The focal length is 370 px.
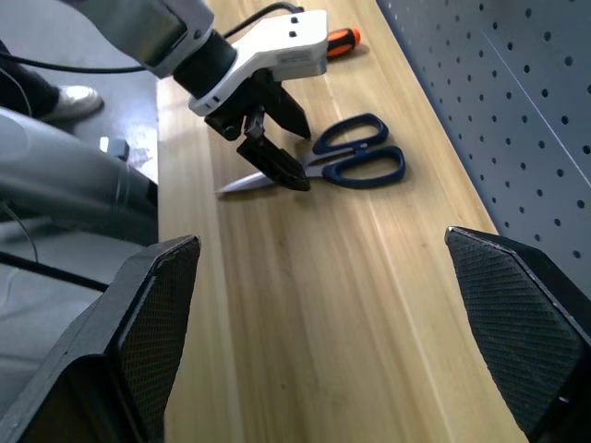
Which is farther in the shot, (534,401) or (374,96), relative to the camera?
(374,96)

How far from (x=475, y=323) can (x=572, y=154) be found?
0.216 metres

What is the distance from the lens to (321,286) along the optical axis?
0.293m

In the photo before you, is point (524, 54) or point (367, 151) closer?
point (524, 54)

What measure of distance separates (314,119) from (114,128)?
113.9 cm

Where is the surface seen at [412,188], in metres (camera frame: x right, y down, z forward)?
(0.109, -0.029, 0.333)

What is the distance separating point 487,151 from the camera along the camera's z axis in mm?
335

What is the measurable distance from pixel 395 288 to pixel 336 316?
5.2 centimetres

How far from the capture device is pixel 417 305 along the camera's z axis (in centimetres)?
28.2

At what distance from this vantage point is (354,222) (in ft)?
1.049

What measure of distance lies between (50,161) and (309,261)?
291mm

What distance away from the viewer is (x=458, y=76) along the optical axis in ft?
1.155

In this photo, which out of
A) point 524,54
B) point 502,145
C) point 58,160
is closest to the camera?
point 524,54

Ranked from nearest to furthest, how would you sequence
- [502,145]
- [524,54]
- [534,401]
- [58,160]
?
[534,401]
[524,54]
[502,145]
[58,160]

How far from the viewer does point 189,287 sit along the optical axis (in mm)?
94

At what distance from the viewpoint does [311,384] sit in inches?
10.19

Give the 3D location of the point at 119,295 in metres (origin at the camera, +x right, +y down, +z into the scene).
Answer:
(-0.032, 0.014, 0.068)

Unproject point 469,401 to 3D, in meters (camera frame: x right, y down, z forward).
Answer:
(0.122, 0.125, 0.249)

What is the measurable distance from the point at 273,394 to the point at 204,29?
26.2 cm

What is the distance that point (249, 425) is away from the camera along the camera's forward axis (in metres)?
0.248

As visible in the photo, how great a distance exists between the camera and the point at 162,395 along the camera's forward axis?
2.86 inches

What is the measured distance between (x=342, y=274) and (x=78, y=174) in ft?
1.009

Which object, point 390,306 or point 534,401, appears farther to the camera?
point 390,306
